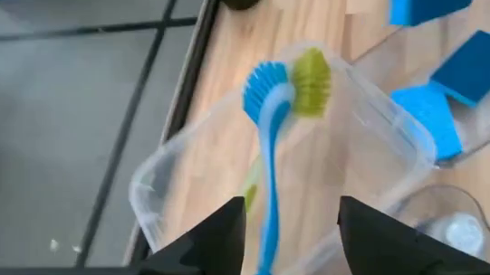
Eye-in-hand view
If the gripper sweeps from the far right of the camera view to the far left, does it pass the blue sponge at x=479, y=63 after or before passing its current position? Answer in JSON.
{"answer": "before"}
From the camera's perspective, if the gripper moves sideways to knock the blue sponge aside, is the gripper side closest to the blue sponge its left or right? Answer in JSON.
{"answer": "right"}
